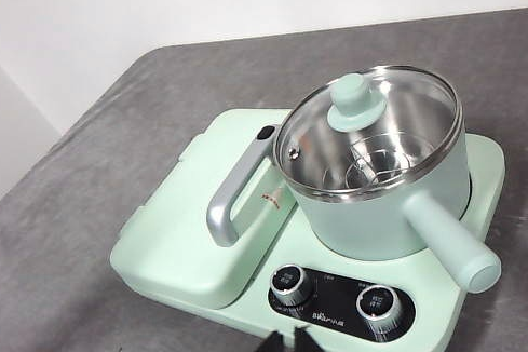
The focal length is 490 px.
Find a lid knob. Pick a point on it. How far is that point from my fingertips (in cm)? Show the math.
Where the fingertips would meet: pixel (290, 346), depth ~ 12.3 cm
Lid knob: pixel (357, 106), depth ~ 38.0 cm
Forward = object depth - fingertip depth = 38.0 - 12.3 = 25.7 cm
Right of the fingertips ~ 5.5 cm
Down from the fingertips ~ -12.6 cm
Total distance = sqrt(forward**2 + right**2 + down**2) = sqrt(25.7**2 + 5.5**2 + (-12.6)**2) = 29.1 cm
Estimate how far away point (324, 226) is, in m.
0.417
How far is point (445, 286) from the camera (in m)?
0.386
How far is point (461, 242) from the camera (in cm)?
32.7
